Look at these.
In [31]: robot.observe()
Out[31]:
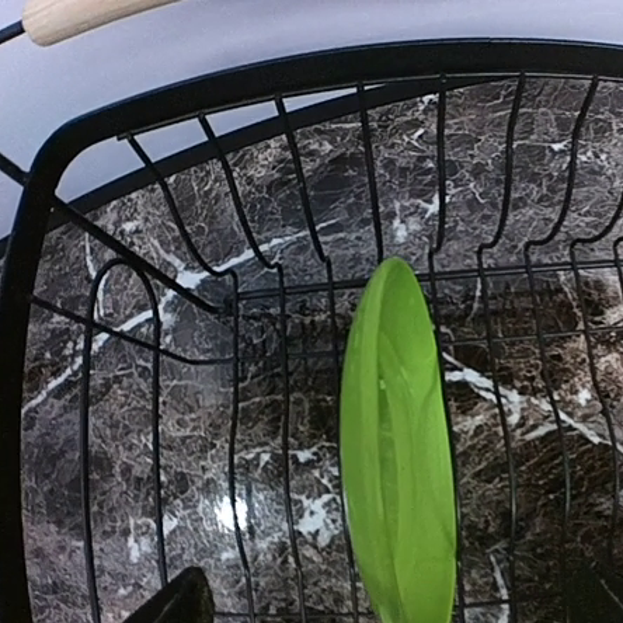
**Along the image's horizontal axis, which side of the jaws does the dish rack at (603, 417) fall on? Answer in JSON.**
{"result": "right"}

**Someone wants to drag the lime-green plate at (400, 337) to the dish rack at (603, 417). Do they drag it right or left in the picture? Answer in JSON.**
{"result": "right"}

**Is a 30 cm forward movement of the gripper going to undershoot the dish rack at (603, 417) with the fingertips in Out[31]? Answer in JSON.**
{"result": false}

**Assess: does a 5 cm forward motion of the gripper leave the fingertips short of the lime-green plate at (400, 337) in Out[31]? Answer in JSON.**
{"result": true}

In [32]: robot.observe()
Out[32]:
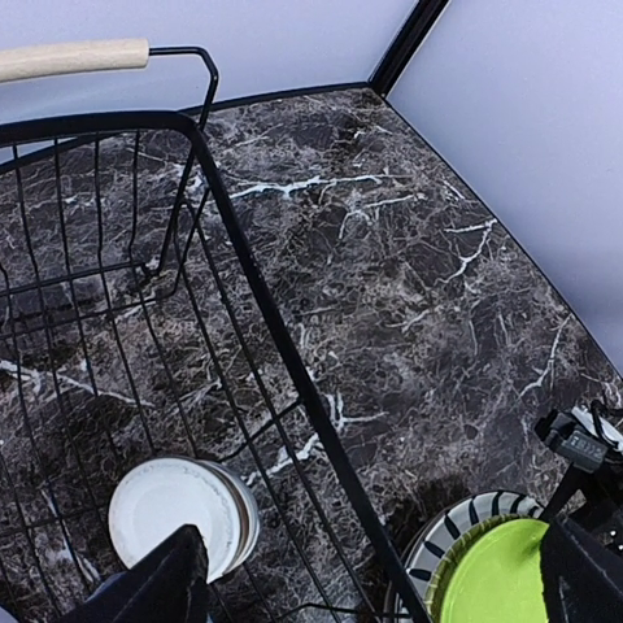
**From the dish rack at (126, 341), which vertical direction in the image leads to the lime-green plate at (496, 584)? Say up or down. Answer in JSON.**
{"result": "down"}

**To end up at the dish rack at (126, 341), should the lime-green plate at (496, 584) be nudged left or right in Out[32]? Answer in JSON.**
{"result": "left"}

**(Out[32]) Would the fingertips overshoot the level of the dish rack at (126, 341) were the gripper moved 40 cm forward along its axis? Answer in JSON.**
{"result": true}

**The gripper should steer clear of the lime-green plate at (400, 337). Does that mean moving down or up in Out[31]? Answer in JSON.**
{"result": "down"}

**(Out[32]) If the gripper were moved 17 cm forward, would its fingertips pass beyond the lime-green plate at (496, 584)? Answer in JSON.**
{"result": true}

